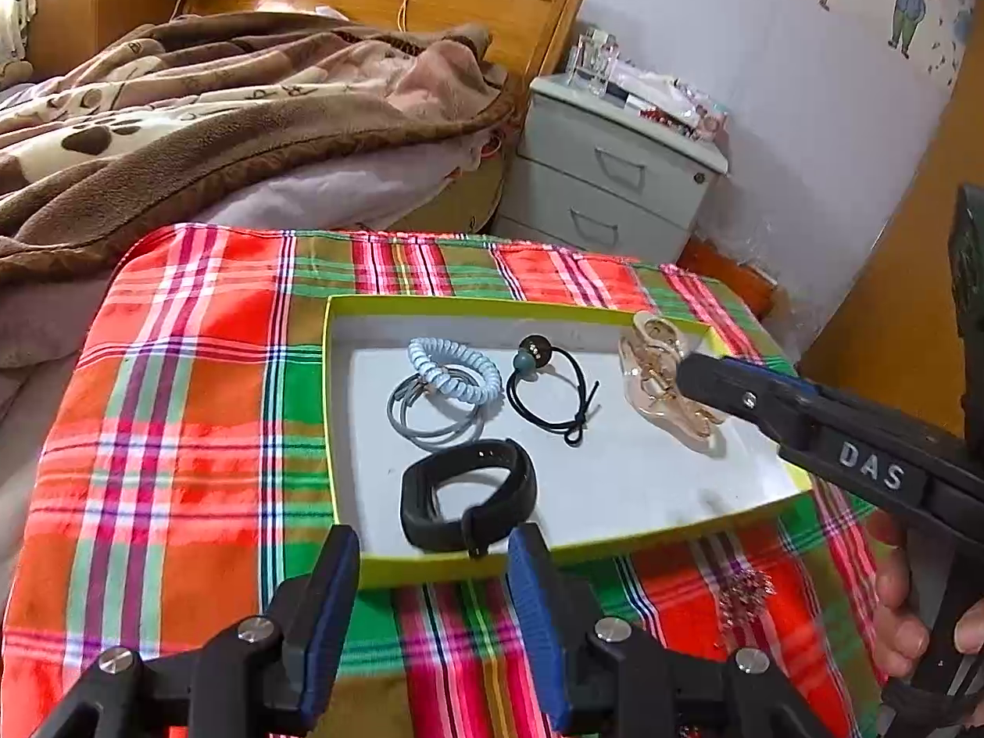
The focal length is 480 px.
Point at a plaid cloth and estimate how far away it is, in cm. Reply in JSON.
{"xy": [184, 488], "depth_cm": 19.1}
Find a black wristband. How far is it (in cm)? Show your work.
Pixel: (509, 505)
Opposite edges: (400, 514), (536, 487)
Span in the image = √((536 − 400)² + (514 − 487)²) = 139 px
True span ≈ 5.2 cm
Distance from the camera = focal length × true span / span in the image = 480 × 5.2 / 139 = 18.0 cm
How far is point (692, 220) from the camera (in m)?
0.773
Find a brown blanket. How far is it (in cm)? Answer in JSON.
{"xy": [193, 110], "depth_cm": 59.9}
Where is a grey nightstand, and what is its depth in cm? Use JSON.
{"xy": [601, 177], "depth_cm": 79.7}
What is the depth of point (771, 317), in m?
1.080
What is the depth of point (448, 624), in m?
0.179
